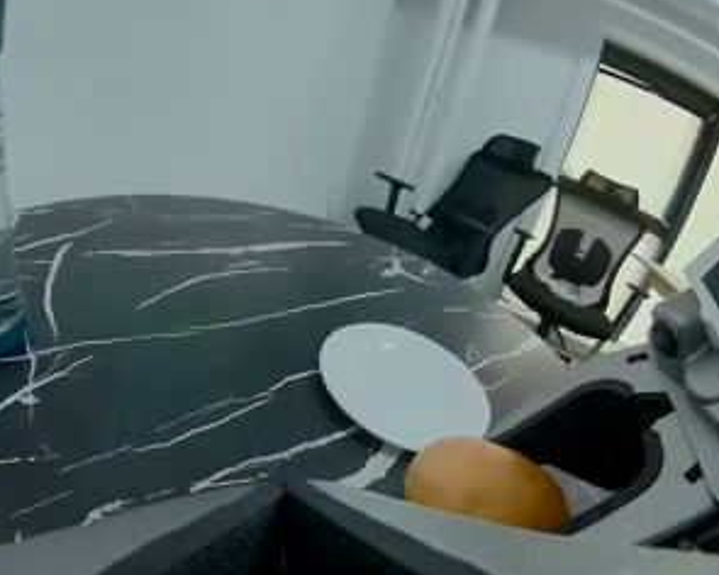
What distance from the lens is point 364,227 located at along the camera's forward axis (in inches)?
67.46

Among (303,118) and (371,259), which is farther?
(303,118)

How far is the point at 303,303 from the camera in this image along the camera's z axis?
0.391 metres

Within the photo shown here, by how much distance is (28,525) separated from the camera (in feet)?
0.380

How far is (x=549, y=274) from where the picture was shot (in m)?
1.935

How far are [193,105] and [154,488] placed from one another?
0.837 metres

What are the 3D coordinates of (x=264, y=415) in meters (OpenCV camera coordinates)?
(-0.065, 0.090, 0.242)

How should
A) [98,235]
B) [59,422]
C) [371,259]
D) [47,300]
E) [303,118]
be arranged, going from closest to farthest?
[59,422]
[47,300]
[98,235]
[371,259]
[303,118]

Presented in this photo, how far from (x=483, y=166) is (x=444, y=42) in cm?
67.0

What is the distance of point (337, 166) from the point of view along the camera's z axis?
1.886m

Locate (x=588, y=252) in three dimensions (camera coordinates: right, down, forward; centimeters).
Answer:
(122.2, -18.8, 187.1)

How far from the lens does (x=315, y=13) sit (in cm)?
107.7

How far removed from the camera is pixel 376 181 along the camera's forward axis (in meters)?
2.159

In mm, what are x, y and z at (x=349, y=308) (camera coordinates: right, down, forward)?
(-11, 23, 414)

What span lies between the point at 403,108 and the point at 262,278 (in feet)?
6.115

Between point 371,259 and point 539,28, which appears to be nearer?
point 371,259

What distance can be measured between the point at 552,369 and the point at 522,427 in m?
0.283

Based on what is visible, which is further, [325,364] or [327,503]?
[325,364]

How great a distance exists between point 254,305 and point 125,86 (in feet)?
1.780

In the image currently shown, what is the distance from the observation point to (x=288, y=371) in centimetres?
29.1

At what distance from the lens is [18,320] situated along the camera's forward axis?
0.199 metres

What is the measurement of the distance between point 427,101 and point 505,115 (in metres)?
0.457

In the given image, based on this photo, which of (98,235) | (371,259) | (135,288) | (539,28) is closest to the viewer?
(135,288)
